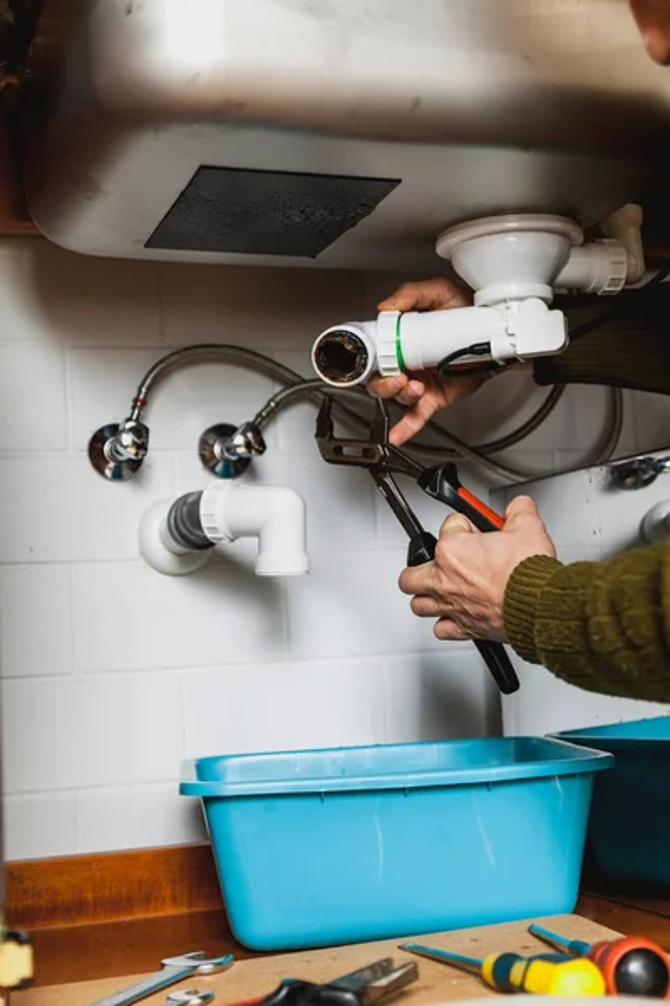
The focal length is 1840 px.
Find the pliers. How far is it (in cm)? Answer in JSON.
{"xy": [404, 513], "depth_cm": 146.4}
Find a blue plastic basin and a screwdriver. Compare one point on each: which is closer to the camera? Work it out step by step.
Blue plastic basin: at (396, 835), depth ≈ 134.2 cm
Screwdriver: at (525, 971), depth ≈ 116.9 cm
Compare the depths: 116.9 < 134.2
Answer: screwdriver
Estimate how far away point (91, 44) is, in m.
1.228
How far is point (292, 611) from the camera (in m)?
1.639
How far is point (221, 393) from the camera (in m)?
1.637
